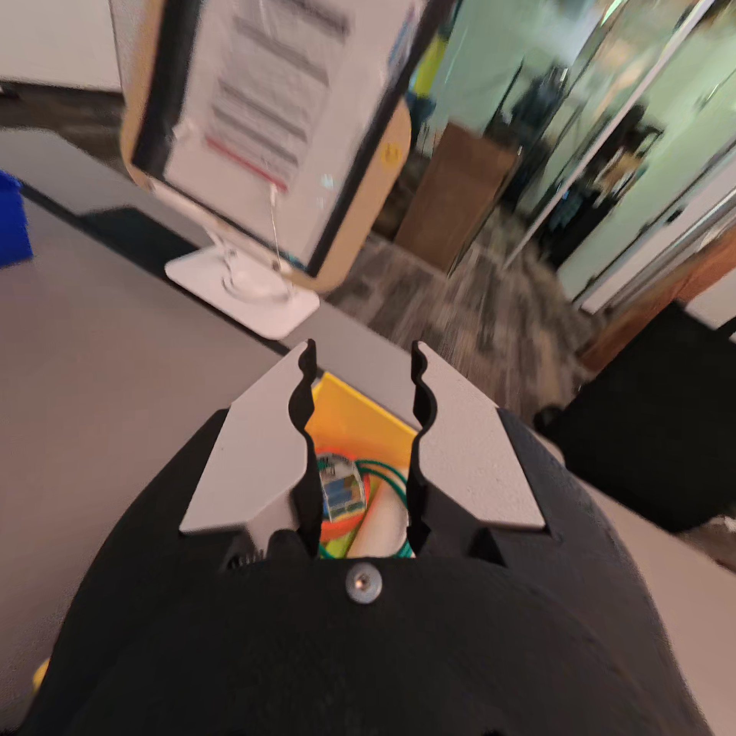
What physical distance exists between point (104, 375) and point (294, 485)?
41.1cm

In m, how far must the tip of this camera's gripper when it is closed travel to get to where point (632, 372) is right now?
0.735

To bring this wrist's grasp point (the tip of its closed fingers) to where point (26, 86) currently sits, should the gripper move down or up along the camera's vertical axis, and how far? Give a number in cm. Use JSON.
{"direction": "up", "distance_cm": 194.3}

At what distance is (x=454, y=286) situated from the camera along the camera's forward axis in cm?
272.7

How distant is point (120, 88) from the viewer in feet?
8.542

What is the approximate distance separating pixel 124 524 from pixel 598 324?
14.541 ft

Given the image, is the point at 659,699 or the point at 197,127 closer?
the point at 659,699

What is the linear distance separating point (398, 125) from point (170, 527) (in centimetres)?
40.5

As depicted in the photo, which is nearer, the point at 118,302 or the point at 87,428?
the point at 87,428

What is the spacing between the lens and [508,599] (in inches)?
1.89

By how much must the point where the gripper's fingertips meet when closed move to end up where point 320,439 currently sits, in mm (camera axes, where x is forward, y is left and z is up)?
(258, 62, -108)

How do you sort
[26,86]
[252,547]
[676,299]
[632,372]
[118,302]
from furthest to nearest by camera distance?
[26,86] > [632,372] > [676,299] > [118,302] > [252,547]

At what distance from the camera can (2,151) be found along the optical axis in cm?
53.5

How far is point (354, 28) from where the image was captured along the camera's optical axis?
1.024ft

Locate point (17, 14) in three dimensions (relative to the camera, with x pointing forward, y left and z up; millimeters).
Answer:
(1931, 2190, 2209)

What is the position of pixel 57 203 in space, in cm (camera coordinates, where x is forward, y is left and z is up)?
(50.7, 51.0, 27.0)

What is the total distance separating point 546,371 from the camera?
2.331m

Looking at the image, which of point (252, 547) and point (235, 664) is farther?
point (252, 547)

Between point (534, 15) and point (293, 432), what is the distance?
7332mm

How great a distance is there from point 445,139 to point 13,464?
8.912 feet

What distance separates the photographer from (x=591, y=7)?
3.934 meters

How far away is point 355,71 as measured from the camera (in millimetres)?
323

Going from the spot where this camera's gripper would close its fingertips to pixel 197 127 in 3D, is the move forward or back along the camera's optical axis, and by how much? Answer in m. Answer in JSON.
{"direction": "forward", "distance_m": 0.221}

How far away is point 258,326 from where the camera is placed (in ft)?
1.636

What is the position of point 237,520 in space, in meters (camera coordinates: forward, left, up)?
(0.063, 0.027, -0.031)

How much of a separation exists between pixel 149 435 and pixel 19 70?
3390mm

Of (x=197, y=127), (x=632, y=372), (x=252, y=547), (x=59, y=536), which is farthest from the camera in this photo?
(x=632, y=372)
